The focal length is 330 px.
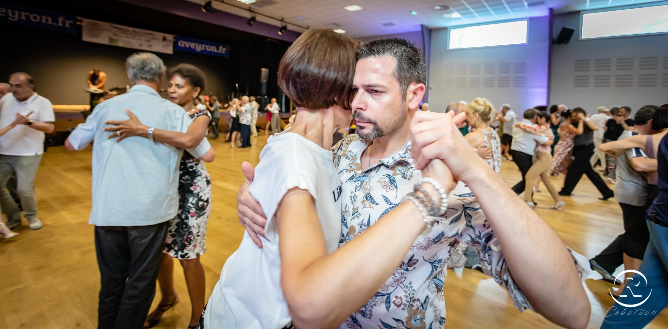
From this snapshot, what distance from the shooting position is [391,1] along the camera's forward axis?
10.3m

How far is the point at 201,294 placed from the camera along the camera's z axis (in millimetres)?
2178

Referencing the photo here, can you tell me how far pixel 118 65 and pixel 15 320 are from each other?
13.4 metres

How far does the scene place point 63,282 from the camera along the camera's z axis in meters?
2.68

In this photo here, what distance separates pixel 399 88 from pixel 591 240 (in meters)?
4.18

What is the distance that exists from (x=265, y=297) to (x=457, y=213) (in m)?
0.59

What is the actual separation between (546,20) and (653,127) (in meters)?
10.8

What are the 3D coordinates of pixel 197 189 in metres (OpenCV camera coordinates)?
(-0.91, 0.17, 2.18)

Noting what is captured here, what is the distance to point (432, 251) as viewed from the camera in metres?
1.00

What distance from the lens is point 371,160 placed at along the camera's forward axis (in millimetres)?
1208

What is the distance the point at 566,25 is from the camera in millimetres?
10977

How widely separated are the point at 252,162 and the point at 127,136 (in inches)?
232

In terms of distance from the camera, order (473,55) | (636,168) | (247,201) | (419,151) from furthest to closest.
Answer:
(473,55) → (636,168) → (247,201) → (419,151)

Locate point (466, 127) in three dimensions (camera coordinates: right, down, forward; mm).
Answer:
(2027, -571, 5004)

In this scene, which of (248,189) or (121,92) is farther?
(121,92)

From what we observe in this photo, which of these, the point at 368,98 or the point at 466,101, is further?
the point at 466,101

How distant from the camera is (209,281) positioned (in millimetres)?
2729

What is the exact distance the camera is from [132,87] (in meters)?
1.91

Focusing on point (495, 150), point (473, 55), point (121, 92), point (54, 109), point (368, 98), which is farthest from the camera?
point (473, 55)

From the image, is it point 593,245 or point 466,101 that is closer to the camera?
point 593,245

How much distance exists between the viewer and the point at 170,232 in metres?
2.14

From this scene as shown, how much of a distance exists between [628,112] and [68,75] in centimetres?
1657

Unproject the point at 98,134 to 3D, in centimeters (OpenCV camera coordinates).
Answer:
(-129, -17, 179)
